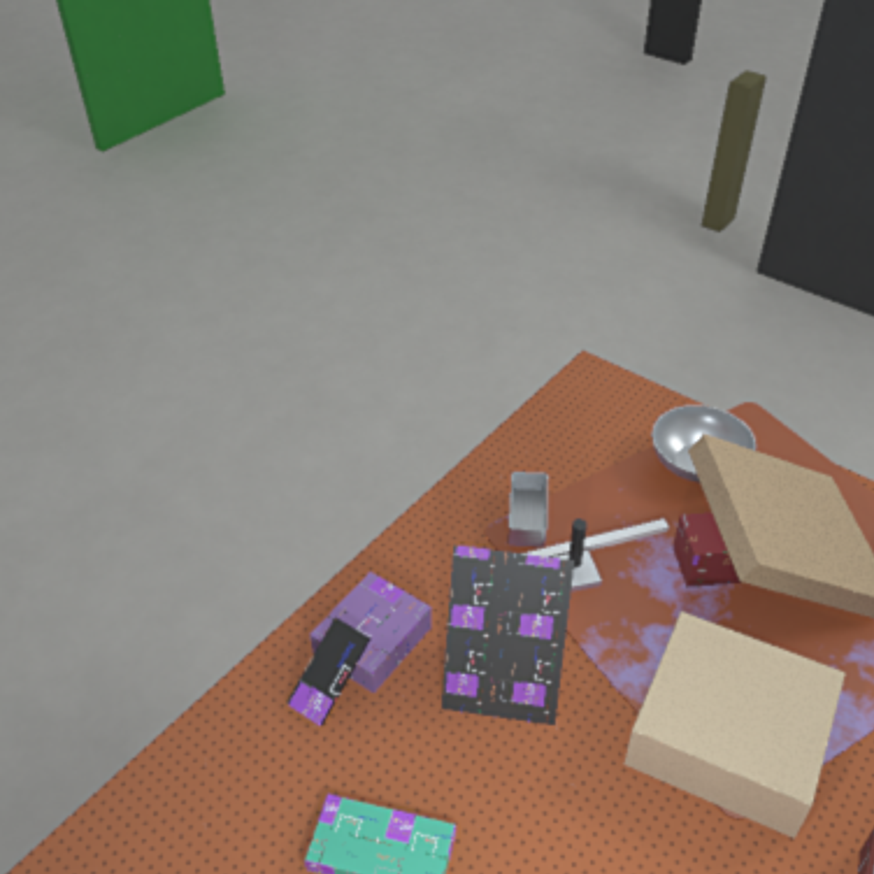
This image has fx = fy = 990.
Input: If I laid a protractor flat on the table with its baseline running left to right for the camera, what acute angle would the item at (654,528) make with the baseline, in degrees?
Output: 17 degrees
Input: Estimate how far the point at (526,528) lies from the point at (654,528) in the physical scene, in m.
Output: 0.14 m
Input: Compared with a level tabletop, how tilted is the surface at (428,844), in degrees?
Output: 0 degrees
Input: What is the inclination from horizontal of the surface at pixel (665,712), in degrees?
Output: 0 degrees
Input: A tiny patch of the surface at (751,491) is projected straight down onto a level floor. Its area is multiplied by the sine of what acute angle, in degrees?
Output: 63 degrees
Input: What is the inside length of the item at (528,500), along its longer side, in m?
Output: 0.08 m
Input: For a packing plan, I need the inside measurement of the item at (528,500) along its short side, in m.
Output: 0.04 m
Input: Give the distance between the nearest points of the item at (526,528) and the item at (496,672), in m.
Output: 0.13 m
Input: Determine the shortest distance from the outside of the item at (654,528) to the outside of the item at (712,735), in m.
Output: 0.14 m
